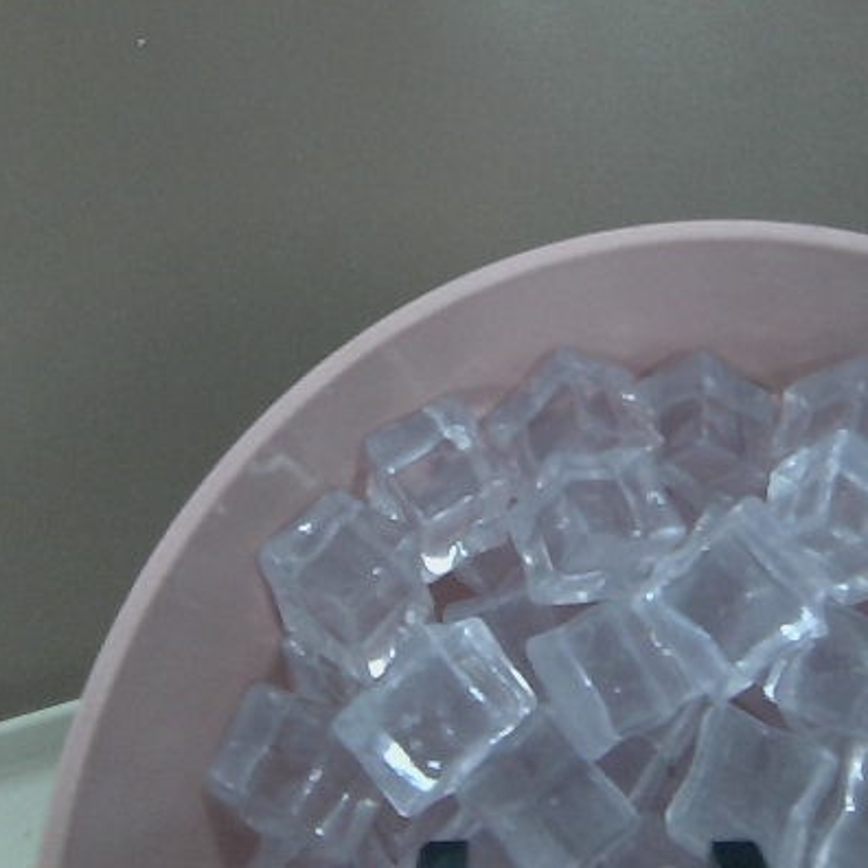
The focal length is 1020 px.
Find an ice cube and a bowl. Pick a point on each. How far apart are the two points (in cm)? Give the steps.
Ice cube: at (452, 693), depth ≈ 17.2 cm
Bowl: at (787, 299), depth ≈ 18.0 cm
Difference in the image plane ≈ 8.9 cm
Depth difference = 18.0 - 17.2 = 0.8 cm
Straight-line distance = sqrt(difference in the image plane^2 + depth difference^2) = sqrt(8.9^2 + 0.8^2) = 8.9 cm
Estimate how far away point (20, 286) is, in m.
0.268
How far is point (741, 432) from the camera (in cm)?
19.2
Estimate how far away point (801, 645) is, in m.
0.176
